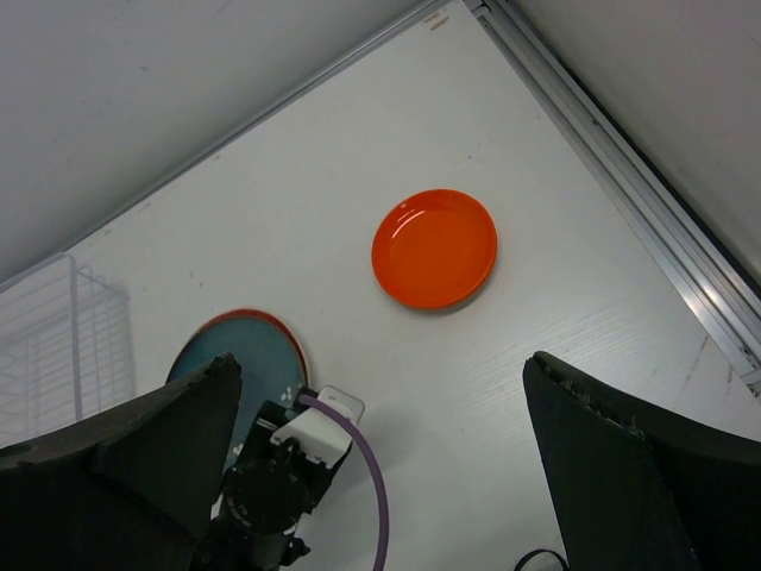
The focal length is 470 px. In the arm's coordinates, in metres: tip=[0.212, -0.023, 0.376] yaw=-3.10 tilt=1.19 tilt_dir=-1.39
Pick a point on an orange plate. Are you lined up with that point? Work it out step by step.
Orange plate: pixel (434, 244)
Where the gripper would land if it went straight down: (509, 417)
Gap right in the picture ≈ -0.067 m
Gap up in the picture ≈ 0.203 m
Picture right, in the arm's axes = (cos(yaw), sin(yaw)) = (cos(-3.10), sin(-3.10)) = (-0.999, -0.042)
Picture up, in the arm's axes = (-sin(yaw), cos(yaw)) = (0.042, -0.999)
Move = gap right · picture right + gap up · picture up = -0.067 · (-0.999, -0.042) + 0.203 · (0.042, -0.999) = (0.075, -0.200) m
Target = tip + move = (0.212, -0.023) + (0.075, -0.200) = (0.287, -0.223) m
Length of the move = √(0.075² + (-0.200)²) = 0.214 m
Lined up (within 0.02 m)? 0.214 ≥ 0.02, so no
